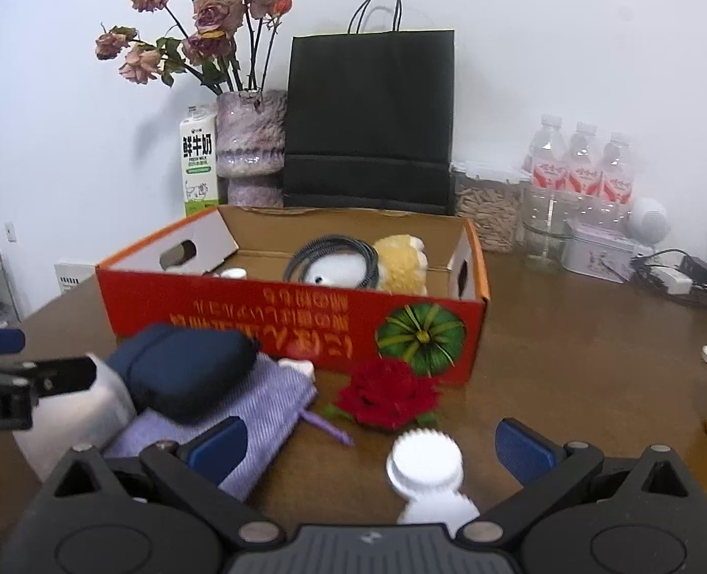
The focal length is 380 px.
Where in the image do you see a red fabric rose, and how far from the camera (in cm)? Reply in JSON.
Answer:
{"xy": [387, 393], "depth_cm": 21.3}

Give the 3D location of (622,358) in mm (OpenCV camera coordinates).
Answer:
(254, 61, 291)

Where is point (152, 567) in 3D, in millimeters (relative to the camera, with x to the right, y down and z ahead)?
(-31, 40, 39)

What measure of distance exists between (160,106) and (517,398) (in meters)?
0.890

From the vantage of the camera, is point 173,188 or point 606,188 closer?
point 606,188

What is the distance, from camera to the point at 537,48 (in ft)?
1.615

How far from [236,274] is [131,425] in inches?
9.60

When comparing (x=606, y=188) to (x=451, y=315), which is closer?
(x=451, y=315)

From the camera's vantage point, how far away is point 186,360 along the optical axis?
203 mm

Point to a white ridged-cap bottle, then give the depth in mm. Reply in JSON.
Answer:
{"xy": [425, 465], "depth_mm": 178}

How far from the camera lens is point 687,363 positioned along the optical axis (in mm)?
280

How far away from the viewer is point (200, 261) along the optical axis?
0.436m

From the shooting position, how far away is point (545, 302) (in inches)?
15.58

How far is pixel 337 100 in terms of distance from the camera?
1.731ft

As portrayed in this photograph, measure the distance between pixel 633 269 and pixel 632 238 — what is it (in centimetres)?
9.3

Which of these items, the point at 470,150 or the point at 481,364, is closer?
the point at 481,364

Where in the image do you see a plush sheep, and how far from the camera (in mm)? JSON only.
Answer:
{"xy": [397, 268], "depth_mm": 340}

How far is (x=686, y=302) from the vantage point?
1.387 feet

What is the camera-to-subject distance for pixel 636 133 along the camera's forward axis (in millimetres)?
488

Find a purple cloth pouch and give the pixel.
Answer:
[248,411]

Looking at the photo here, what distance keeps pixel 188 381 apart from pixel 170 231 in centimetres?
27.1
